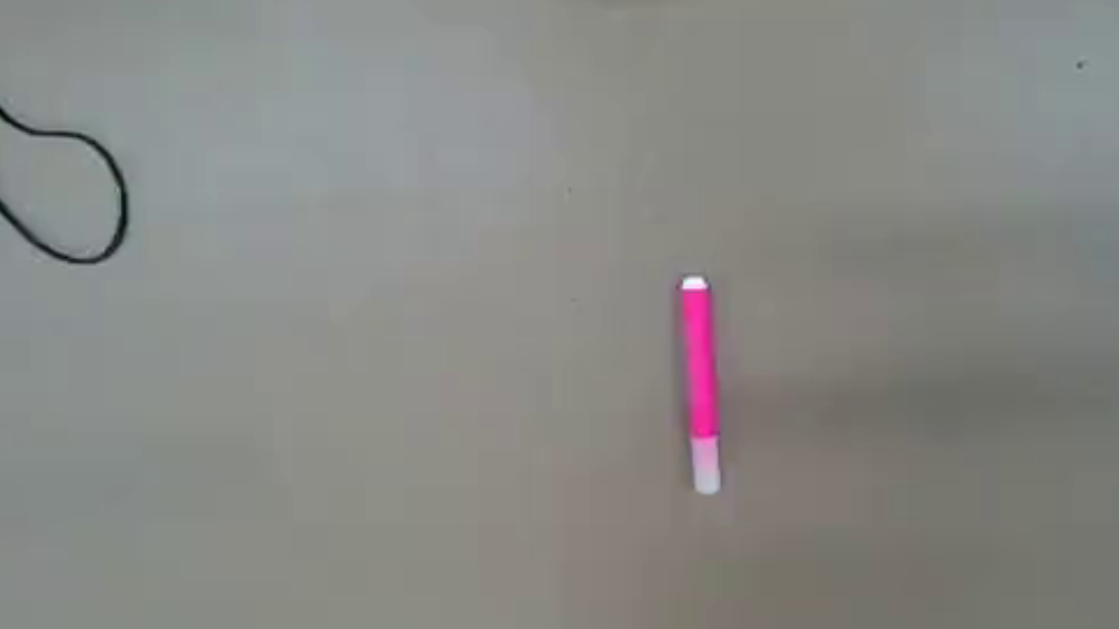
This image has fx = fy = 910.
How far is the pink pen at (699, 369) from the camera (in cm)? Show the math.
Actual span ~ 13.3 cm
Opposite edges: (694, 277), (706, 491)
Apparent span = sqrt((706 - 694)**2 + (491 - 277)**2) = 214 px
Distance from the camera = focal length * actual span / apparent span = 910 * 13.3 / 214 = 56.6 cm
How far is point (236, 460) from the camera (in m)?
0.569
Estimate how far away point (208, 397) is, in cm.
56.1
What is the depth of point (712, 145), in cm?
52.5
